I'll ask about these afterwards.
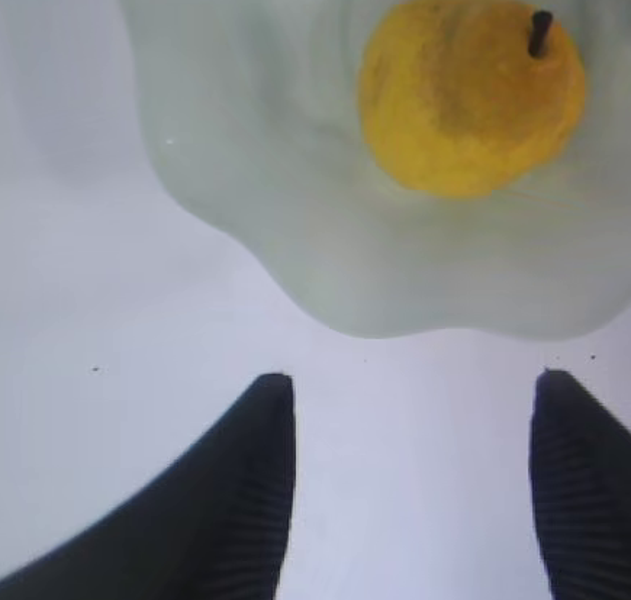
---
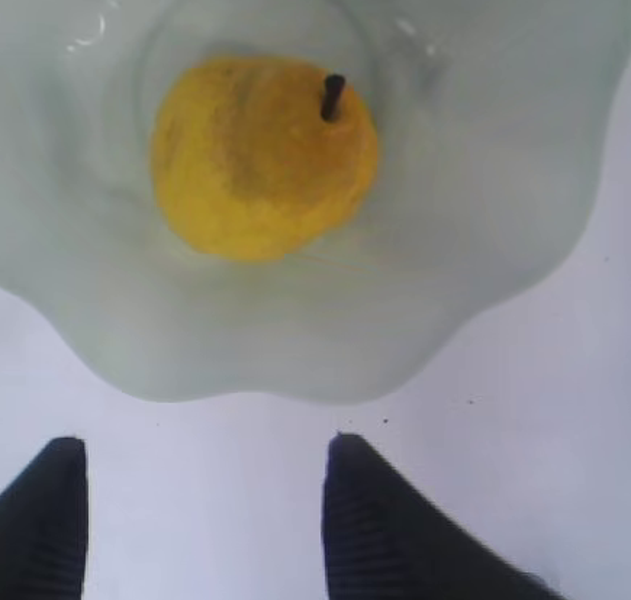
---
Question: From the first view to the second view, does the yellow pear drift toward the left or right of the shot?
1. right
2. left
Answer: 2

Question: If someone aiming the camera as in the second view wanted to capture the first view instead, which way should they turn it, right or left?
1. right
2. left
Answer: 2

